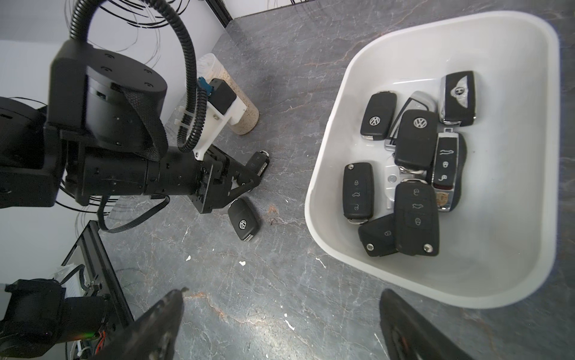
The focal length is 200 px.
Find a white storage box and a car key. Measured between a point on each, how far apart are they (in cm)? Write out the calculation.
White storage box: pixel (502, 229), depth ≈ 17.5 cm
Car key: pixel (416, 234), depth ≈ 17.9 cm
Offset across the image ≈ 7.2 cm
Depth offset = 17.9 − 17.5 = 0.4 cm
Straight-line distance = √(offset across the image² + depth offset²) = √(7.2² + 0.4²) = 7.2 cm
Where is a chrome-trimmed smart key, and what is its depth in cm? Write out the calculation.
Position in the image: (446, 171)
Edge pixels: (441, 211), (453, 130)
Size in pixels = √((453 − 441)² + (211 − 130)²) = 82 px
Actual size ≈ 8.0 cm
Distance from the camera = focal length × actual size / size in pixels = 200 × 8.0 / 82 = 19.5 cm
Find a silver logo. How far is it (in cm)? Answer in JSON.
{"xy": [460, 91], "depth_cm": 21.5}
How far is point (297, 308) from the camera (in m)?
0.23
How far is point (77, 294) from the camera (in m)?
0.42
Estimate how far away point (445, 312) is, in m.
0.17
